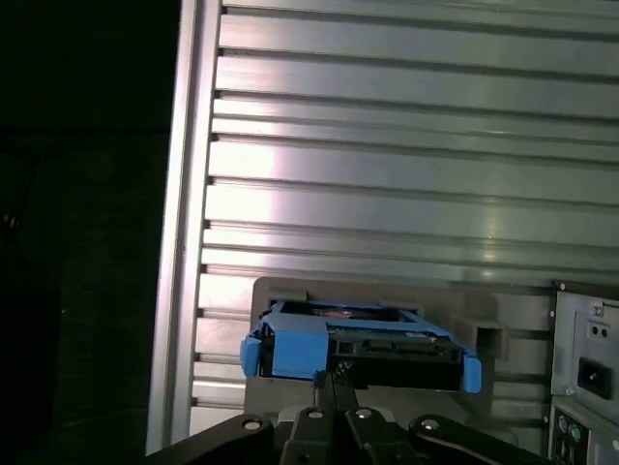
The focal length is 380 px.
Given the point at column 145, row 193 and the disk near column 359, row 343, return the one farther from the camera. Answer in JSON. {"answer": "point at column 145, row 193"}
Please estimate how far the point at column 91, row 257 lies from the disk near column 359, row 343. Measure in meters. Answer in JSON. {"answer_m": 1.173}
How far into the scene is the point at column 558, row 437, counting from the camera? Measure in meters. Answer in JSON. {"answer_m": 0.318}
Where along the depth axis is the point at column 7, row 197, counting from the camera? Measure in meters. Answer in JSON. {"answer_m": 1.113}
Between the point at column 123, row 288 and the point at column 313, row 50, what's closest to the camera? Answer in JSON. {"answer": "point at column 313, row 50"}
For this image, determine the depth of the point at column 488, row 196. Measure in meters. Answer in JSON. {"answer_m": 0.345}
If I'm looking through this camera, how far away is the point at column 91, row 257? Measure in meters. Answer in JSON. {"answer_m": 1.144}
